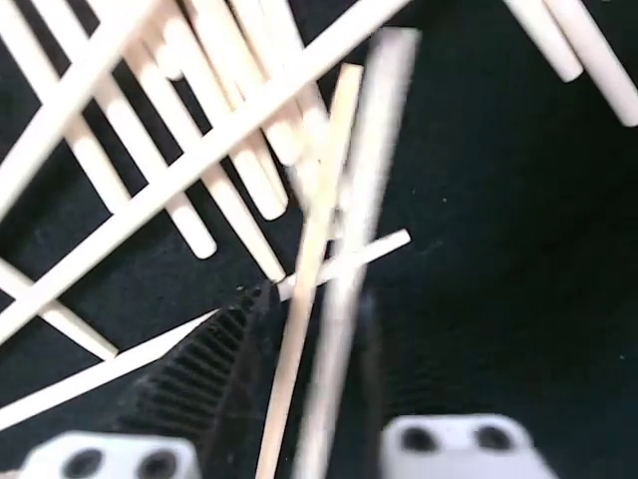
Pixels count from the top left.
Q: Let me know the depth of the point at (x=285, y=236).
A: 11.7 centimeters.
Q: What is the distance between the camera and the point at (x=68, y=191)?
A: 11.0 centimeters.
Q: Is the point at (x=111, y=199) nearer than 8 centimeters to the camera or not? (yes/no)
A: No.
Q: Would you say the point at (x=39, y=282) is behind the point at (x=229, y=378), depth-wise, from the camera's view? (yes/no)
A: Yes.
